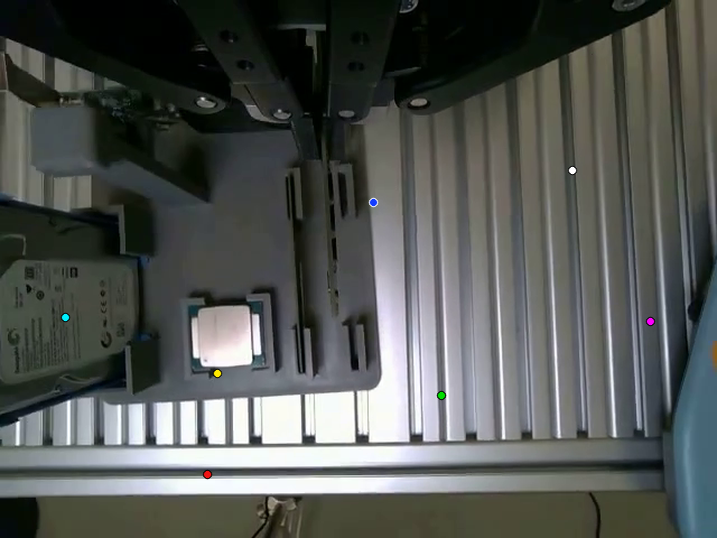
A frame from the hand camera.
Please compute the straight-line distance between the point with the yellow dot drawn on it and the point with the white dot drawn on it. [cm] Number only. 30.0
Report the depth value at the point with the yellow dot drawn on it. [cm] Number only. 32.1
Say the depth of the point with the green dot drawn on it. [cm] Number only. 32.3
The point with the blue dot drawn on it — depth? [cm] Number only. 32.6
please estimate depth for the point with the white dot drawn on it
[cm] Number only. 32.3
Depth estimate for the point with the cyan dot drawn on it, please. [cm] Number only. 24.6
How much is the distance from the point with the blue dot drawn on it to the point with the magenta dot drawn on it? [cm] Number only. 21.9
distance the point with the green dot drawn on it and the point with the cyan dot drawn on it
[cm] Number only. 24.8
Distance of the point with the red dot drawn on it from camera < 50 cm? yes
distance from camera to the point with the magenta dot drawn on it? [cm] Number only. 31.6
